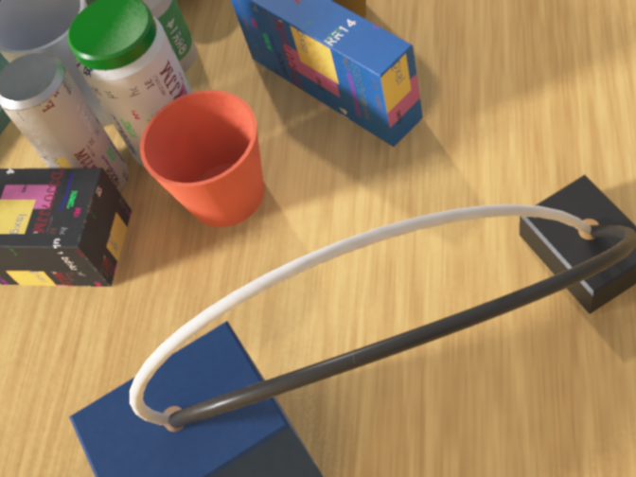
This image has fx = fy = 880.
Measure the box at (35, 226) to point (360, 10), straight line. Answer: 332 mm
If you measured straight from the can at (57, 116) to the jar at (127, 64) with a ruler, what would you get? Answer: 64 mm
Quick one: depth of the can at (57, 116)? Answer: 643 mm
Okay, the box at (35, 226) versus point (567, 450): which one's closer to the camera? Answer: point (567, 450)
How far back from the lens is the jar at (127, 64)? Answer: 635 mm
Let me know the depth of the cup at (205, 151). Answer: 717 mm
